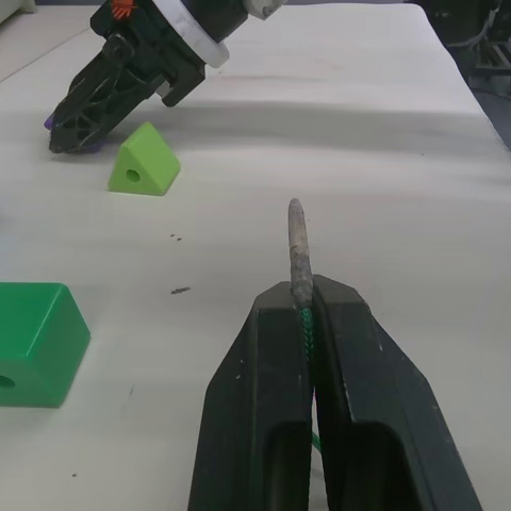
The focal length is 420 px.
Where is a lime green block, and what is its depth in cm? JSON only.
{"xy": [14, 350], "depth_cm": 11.9}
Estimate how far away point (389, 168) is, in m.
0.237
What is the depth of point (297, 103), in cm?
30.9
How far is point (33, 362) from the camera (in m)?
0.121
